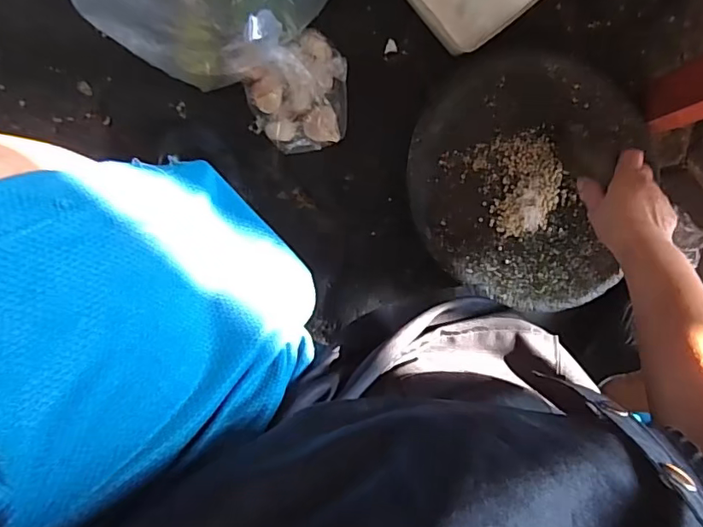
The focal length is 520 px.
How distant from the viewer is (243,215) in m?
0.367

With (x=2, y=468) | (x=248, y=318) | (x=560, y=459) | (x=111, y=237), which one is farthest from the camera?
(x=248, y=318)

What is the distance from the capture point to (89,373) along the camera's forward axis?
24.0cm

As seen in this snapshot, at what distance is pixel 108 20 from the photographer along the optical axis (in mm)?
540

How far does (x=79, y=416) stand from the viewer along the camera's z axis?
9.35 inches

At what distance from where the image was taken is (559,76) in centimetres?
57.1

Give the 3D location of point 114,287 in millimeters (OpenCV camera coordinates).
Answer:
(-101, 10, 254)

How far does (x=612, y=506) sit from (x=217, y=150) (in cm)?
54.2

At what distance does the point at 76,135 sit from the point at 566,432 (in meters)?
0.635

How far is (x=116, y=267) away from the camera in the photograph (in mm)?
257

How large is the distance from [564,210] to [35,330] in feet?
1.748

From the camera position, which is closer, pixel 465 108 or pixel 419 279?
pixel 465 108

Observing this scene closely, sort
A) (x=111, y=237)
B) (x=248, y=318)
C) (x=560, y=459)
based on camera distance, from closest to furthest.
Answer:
(x=560, y=459)
(x=111, y=237)
(x=248, y=318)

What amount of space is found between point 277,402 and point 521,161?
0.418 metres

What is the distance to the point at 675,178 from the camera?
2.051ft

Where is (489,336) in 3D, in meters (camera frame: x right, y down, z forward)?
(0.108, 0.056, 0.388)

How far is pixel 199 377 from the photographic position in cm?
28.8

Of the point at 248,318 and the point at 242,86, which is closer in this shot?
the point at 248,318

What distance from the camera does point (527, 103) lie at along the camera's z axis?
57.9 cm

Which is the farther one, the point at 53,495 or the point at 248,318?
the point at 248,318

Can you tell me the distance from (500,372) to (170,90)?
489 millimetres

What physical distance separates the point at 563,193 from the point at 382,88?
0.254m

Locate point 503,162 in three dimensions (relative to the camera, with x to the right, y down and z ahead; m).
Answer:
(0.183, -0.120, 0.590)
